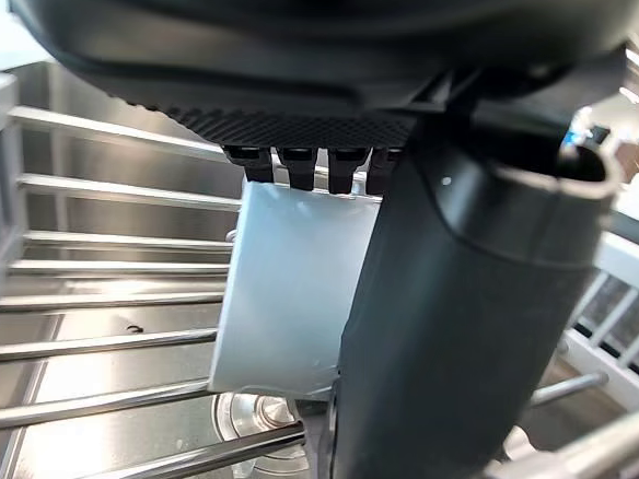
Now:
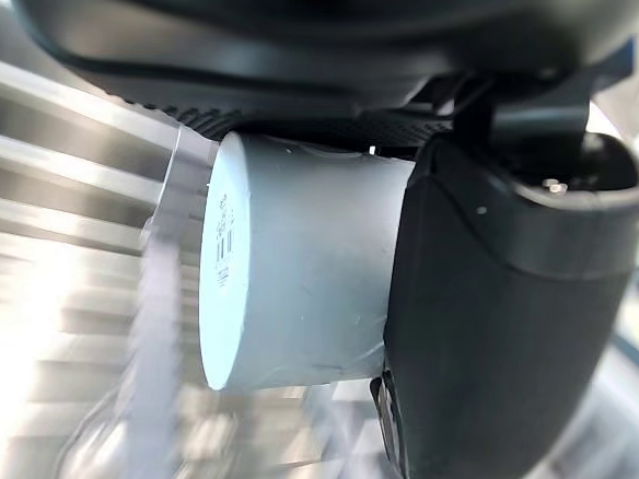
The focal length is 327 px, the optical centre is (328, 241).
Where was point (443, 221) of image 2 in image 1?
moved
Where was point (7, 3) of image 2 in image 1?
hidden
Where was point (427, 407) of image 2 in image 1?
on the gripper
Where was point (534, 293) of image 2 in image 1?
moved
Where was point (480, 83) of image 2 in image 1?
on the gripper
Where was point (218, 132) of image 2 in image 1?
on the gripper
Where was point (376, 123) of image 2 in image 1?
on the gripper
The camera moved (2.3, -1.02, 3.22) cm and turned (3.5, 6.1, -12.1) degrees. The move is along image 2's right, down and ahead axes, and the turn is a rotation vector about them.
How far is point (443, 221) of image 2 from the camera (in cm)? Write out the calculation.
In image 1: it moved, so can't triangulate
Estimated depth ~ 5.3 cm
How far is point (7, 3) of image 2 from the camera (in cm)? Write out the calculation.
In image 1: hidden, so can't triangulate
Estimated depth ~ 21.1 cm
